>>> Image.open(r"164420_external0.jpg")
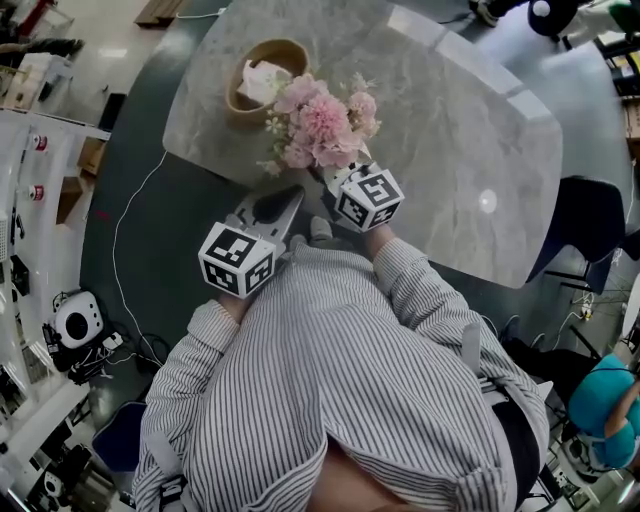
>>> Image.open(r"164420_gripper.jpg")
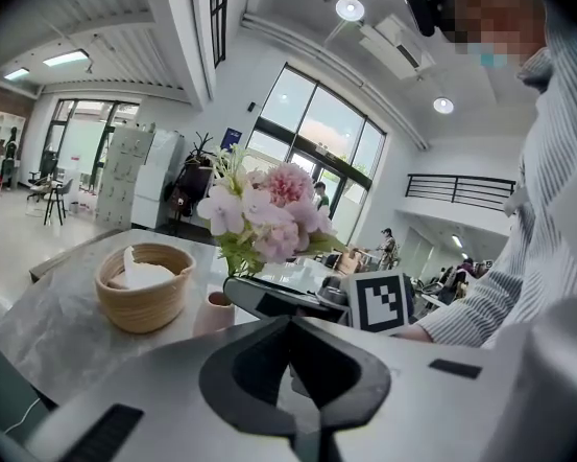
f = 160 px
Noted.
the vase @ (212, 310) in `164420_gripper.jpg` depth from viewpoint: 0.17 m.
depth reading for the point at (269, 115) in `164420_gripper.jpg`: 3.11 m.
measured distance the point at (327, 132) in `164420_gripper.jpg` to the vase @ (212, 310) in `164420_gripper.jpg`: 4.45 m.
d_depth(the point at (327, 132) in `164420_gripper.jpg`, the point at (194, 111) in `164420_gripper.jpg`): 1.18 m.
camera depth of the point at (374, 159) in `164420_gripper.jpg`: 4.20 m.
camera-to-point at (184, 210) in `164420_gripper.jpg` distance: 2.23 m.
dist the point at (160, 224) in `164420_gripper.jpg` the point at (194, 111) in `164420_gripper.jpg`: 2.29 m.
